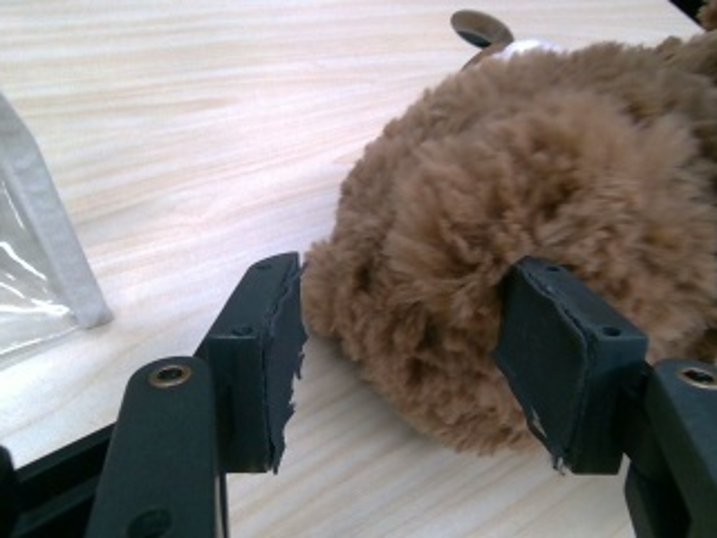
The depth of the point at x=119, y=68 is 0.253 meters.
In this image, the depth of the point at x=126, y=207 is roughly 0.210 meters.
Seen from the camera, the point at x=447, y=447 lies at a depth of 0.186 meters.
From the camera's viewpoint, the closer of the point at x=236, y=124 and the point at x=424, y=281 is the point at x=424, y=281.
